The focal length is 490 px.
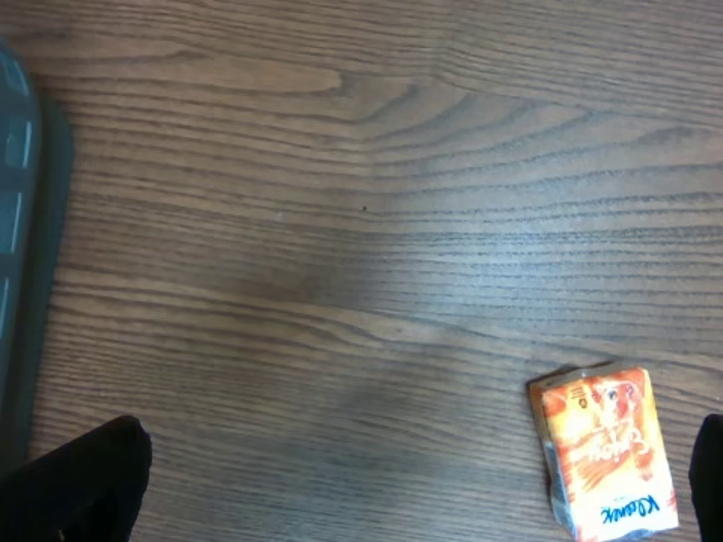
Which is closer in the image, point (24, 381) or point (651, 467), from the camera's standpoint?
point (651, 467)

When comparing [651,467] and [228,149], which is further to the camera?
[228,149]

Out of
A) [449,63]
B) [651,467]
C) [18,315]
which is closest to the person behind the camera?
[651,467]

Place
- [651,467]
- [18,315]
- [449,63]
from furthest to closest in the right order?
[449,63]
[18,315]
[651,467]

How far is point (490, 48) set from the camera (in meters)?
0.251

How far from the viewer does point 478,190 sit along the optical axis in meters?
0.249

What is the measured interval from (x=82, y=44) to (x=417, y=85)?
17.7 cm

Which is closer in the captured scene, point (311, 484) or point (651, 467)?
point (651, 467)

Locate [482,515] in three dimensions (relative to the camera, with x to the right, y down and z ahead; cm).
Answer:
(6.2, 12.6, 24.4)

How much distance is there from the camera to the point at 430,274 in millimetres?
250

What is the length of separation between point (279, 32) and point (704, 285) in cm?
25.9

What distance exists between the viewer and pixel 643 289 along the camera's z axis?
240 mm

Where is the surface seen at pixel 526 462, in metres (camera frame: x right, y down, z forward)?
(0.085, 0.099, 0.243)

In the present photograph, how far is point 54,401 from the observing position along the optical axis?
265mm

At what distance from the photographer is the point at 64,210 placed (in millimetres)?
267

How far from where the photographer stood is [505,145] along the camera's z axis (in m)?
0.249

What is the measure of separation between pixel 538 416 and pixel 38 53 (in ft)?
1.042

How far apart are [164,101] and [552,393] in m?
0.244

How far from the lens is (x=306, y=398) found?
254 mm

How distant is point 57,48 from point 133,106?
5.0 cm

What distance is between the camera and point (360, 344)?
0.828ft

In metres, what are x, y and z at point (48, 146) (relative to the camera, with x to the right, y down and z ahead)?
(-0.150, -0.060, 0.250)

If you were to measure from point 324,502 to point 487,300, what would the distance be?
0.133m
